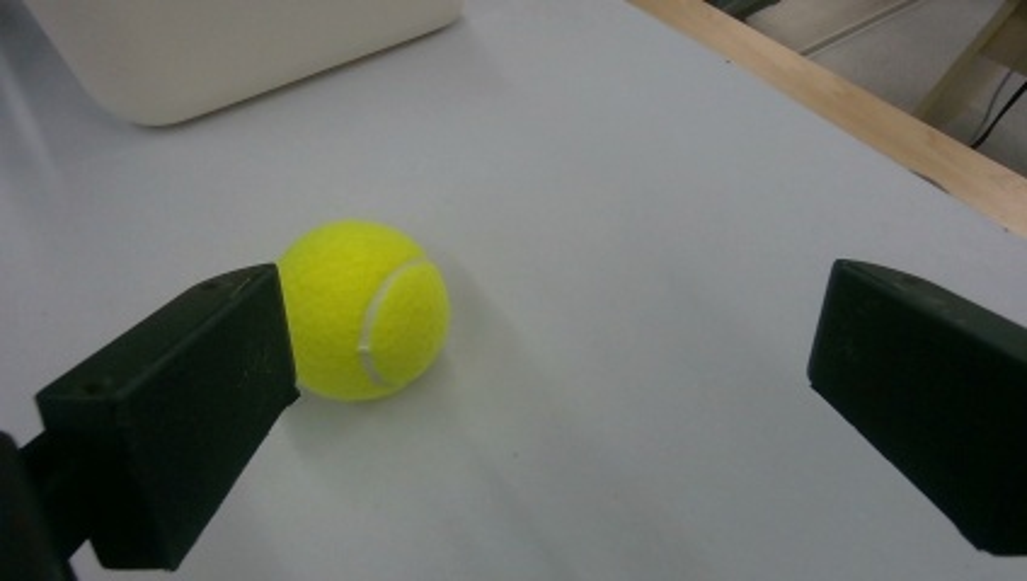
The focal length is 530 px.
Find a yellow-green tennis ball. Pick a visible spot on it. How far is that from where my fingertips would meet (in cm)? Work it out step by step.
Where the fingertips would meet: pixel (554, 320), depth ≈ 11.2 cm
Yellow-green tennis ball: pixel (362, 279), depth ≈ 17.0 cm
Forward = object depth − fingertip depth = 17.0 − 11.2 = 5.8 cm
Right of the fingertips ≈ -5.7 cm
Down from the fingertips ≈ -1.0 cm
Distance = √(forward² + right² + down²) = √(5.8² + (-5.7)² + (-1.0)²) = 8.2 cm
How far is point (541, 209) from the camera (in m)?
0.280
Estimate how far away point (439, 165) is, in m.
0.294
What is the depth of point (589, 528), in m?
0.189
